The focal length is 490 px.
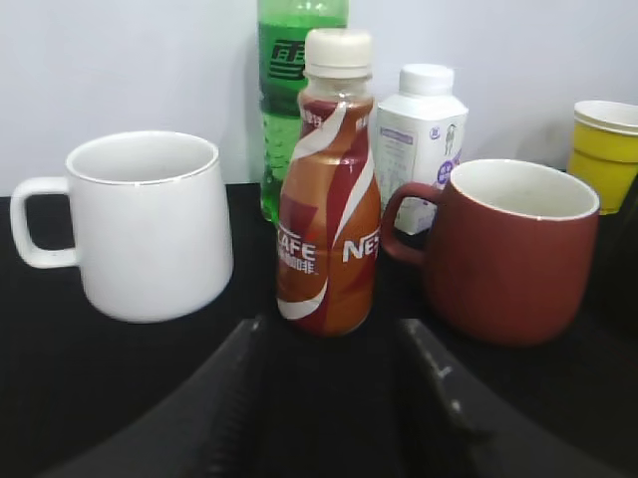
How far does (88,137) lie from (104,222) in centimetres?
18.9

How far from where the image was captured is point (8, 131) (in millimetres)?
394

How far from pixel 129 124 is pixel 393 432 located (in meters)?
0.32

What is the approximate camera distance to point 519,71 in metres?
0.47

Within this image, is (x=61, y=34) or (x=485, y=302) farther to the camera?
(x=61, y=34)

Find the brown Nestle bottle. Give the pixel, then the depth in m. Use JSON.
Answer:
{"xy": [330, 190], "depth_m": 0.237}

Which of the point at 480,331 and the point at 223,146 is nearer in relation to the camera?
the point at 480,331

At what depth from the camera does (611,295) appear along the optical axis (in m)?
0.31

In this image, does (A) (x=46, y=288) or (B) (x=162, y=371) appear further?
(A) (x=46, y=288)

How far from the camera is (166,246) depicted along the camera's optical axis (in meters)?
0.26

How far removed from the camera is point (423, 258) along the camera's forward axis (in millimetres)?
301

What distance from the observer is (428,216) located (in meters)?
0.38

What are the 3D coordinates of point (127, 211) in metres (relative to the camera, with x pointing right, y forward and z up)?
(-0.097, 0.250, 0.006)

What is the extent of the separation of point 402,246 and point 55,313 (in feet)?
0.70

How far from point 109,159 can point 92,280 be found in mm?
74

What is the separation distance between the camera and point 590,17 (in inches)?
18.00

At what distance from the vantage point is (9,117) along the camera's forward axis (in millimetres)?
389

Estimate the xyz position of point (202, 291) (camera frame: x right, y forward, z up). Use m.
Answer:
(-0.068, 0.287, -0.040)
